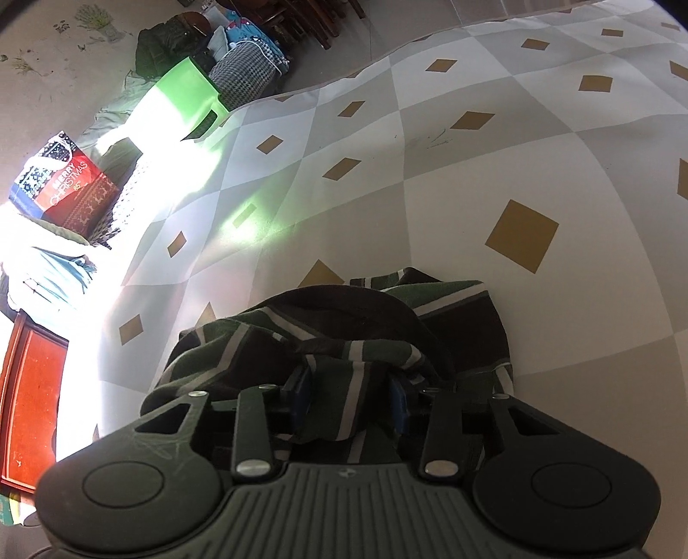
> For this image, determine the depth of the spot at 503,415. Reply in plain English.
In camera coordinates, the spot at 503,415 has a depth of 7.5 centimeters.
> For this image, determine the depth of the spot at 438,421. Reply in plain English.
In camera coordinates, the spot at 438,421 has a depth of 7.5 centimeters.
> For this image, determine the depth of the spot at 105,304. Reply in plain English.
In camera coordinates, the spot at 105,304 has a depth of 46.5 centimeters.
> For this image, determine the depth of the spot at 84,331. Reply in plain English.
In camera coordinates, the spot at 84,331 has a depth of 44.3 centimeters.
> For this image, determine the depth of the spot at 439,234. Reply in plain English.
In camera coordinates, the spot at 439,234 has a depth of 23.0 centimeters.
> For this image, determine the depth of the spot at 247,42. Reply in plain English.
In camera coordinates, the spot at 247,42 has a depth of 122.5 centimeters.
